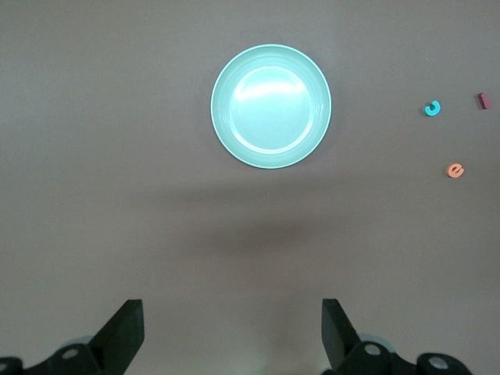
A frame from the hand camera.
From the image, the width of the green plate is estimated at 20cm.
